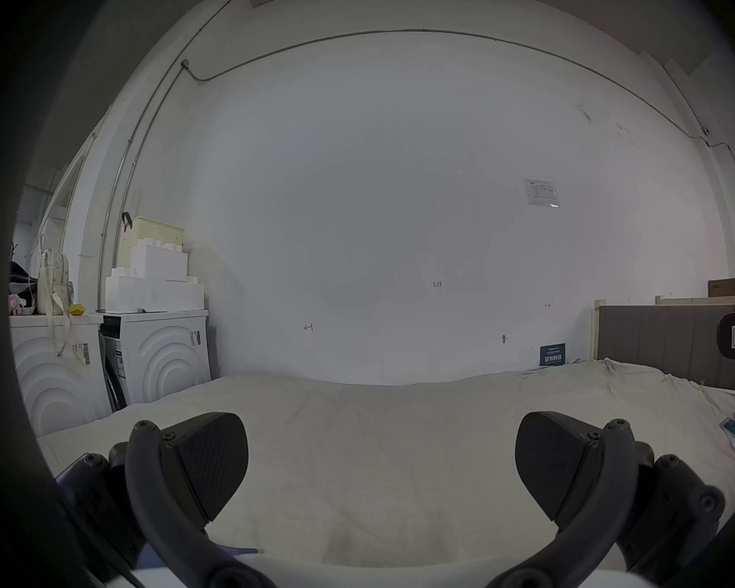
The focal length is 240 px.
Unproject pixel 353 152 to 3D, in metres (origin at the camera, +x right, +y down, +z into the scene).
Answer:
(-0.084, -0.775, 1.188)

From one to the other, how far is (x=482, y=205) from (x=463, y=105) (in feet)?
2.332

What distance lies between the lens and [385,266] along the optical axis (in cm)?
114.7

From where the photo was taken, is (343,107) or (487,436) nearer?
(487,436)

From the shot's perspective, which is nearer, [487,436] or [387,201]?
[487,436]

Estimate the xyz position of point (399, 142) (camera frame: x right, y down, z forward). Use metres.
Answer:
(0.165, -0.830, 1.156)

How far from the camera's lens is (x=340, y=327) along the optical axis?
116.5cm

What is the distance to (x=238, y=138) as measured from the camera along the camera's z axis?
1.310m

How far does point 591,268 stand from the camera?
0.987 m

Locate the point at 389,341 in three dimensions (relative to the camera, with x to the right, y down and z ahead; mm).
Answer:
(105, 224, 1130)

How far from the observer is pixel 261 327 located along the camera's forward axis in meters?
1.230

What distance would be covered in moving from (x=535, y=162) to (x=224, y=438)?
64.71 inches

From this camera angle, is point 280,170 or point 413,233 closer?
point 413,233

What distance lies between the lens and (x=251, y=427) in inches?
23.41

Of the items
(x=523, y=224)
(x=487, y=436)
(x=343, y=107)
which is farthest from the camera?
(x=343, y=107)

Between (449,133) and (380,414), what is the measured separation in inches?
56.00

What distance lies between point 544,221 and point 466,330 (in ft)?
2.459

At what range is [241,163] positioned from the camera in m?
1.293

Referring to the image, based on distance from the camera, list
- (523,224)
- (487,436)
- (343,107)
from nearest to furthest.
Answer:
1. (487,436)
2. (523,224)
3. (343,107)

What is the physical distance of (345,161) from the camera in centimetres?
119.1

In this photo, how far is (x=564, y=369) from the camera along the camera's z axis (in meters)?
0.857

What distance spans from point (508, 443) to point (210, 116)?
2.654 meters

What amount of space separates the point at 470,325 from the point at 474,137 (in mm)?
1050
